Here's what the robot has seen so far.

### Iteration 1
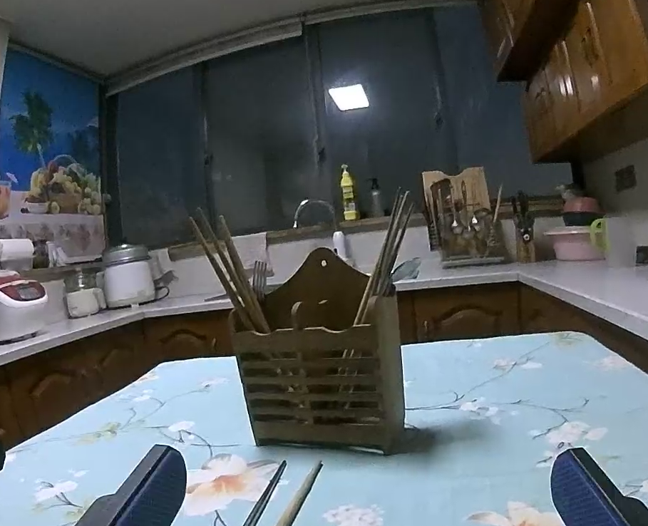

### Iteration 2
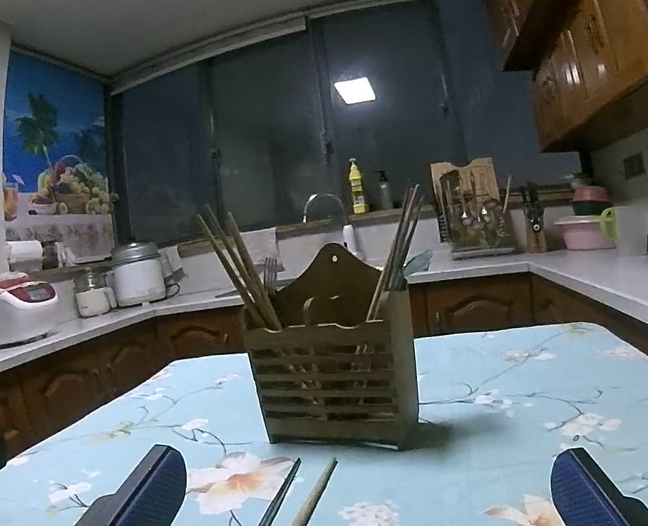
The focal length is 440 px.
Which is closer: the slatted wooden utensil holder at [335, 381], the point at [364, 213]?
the slatted wooden utensil holder at [335, 381]
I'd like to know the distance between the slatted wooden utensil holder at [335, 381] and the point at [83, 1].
approx. 224.0 cm
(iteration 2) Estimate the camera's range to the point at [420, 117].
approx. 208.6 cm
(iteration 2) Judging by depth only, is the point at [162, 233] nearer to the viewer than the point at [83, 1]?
no
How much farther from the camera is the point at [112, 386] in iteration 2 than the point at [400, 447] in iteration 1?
101.6 cm
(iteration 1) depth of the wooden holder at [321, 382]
approx. 37.5 cm
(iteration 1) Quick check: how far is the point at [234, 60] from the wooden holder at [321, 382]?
approx. 241.6 cm
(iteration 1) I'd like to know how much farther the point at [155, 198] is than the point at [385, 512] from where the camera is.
approx. 218.9 cm
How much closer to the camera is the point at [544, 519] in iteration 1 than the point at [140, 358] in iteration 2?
134.6 cm
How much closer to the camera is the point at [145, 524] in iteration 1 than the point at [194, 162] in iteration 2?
233.1 cm
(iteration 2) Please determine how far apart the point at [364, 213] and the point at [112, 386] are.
approx. 129.1 cm
